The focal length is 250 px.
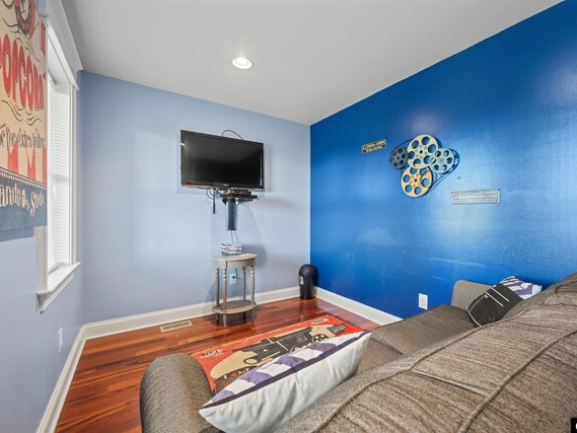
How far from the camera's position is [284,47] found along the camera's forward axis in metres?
2.05

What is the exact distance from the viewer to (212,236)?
3.07m

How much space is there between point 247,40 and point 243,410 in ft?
7.58

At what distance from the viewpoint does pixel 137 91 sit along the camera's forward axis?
2.68 metres

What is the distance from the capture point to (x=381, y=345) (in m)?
1.43

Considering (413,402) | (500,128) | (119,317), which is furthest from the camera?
(119,317)

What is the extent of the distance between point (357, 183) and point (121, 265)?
2741mm

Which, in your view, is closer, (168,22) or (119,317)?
(168,22)

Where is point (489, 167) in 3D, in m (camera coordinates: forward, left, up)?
(1.86, -1.55, 0.38)

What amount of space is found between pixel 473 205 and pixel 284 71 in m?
2.05

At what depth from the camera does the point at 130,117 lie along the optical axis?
8.70 ft

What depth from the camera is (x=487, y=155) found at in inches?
73.6

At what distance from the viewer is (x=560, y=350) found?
49 centimetres

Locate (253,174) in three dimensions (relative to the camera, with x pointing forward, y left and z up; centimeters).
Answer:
(319, 44, 53)

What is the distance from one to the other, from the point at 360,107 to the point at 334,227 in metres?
1.53

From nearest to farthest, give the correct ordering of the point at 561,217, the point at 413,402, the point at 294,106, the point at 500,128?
the point at 413,402
the point at 561,217
the point at 500,128
the point at 294,106

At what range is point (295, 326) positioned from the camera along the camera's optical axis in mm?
2603

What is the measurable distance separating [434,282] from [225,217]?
2374 mm

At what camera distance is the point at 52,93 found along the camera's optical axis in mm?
1944

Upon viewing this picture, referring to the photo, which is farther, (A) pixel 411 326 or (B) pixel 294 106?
(B) pixel 294 106

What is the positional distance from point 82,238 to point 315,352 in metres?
2.65

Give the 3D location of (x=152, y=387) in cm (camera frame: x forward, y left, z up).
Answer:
(91, 48, -61)

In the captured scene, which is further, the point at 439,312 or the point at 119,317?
the point at 119,317
